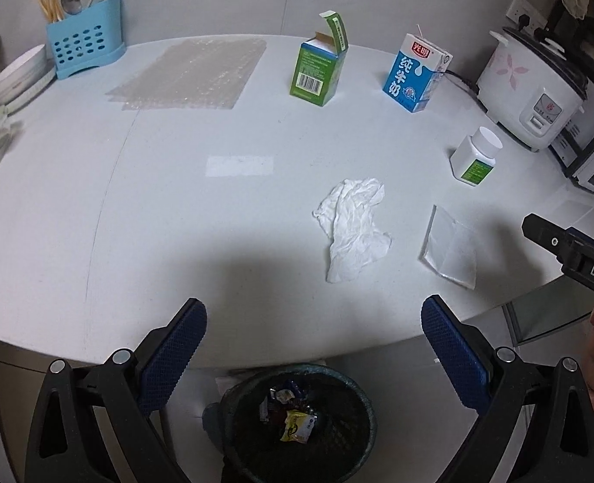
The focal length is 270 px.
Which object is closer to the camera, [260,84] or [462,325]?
[462,325]

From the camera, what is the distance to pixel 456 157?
10.95 inches

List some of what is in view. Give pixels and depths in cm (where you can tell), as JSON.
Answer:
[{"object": "opened green carton", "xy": [317, 69], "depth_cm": 25.9}, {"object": "crumpled tissue", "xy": [356, 228], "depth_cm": 21.8}, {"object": "white pill bottle", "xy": [476, 156], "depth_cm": 24.2}, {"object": "clear plastic sleeve", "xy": [450, 247]}, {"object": "blue milk carton", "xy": [415, 73], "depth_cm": 29.5}, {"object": "black mesh bin", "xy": [299, 426]}]

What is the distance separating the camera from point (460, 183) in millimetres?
277

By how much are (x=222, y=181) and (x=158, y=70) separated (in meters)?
0.270

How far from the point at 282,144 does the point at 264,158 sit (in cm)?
2.7

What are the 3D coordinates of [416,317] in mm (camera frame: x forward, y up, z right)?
(189, -60, 92)

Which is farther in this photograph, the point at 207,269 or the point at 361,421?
the point at 361,421

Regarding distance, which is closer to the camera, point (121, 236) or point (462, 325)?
point (462, 325)

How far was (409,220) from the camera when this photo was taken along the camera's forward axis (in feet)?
0.765

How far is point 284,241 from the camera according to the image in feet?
0.669

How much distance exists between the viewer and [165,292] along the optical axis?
171 mm

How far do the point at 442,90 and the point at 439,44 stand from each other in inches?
6.36

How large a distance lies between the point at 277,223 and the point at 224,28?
452mm

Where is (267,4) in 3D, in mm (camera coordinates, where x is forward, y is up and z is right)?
(352, 440, -64)

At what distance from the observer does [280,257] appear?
19.7cm

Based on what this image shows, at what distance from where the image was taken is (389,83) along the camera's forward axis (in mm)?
339

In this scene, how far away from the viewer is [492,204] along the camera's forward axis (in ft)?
0.888
